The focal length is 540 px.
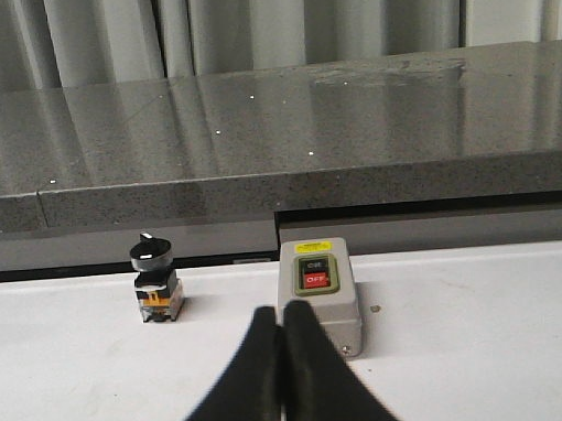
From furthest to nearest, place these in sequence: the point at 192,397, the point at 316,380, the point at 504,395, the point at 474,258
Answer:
the point at 474,258
the point at 192,397
the point at 504,395
the point at 316,380

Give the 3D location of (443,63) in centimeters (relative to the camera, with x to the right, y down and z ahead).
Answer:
(27.9, -25.3, 93.3)

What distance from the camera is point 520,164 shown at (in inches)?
19.22

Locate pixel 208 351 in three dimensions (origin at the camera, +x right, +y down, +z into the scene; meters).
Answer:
(-0.057, 0.111, 0.434)

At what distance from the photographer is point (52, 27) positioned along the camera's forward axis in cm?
105.7

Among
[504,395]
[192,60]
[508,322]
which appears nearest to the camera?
[504,395]

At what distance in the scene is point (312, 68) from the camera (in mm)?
1028

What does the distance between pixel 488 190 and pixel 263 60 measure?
0.725 m

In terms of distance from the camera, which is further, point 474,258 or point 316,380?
point 474,258

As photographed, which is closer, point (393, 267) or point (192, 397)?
point (192, 397)

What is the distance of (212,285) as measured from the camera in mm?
525

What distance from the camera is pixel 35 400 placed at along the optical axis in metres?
0.402

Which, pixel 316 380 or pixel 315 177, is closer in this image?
pixel 316 380

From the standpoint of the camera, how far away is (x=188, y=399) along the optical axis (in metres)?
0.388

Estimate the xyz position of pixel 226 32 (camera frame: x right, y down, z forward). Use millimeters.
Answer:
(-109, -357, 1082)

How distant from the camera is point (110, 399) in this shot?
1.299 ft

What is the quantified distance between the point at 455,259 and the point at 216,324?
9.17 inches

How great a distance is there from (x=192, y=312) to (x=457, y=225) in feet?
0.873

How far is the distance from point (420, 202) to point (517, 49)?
0.609 meters

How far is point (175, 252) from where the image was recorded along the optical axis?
56.0 centimetres

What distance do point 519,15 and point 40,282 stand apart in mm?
950

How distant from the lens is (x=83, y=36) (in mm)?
1085

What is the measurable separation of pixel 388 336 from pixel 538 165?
0.689 feet
